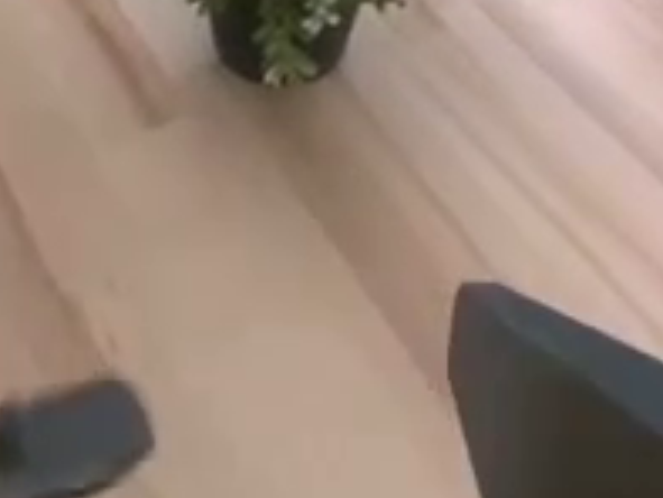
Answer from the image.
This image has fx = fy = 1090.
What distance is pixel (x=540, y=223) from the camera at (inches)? ~19.3 in.
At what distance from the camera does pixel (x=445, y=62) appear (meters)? ~0.543 m.
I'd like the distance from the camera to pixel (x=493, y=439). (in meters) ~0.104 m.
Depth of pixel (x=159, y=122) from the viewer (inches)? ~19.8 in.
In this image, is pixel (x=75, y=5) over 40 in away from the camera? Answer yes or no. No.
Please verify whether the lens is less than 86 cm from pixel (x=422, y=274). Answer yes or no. Yes.
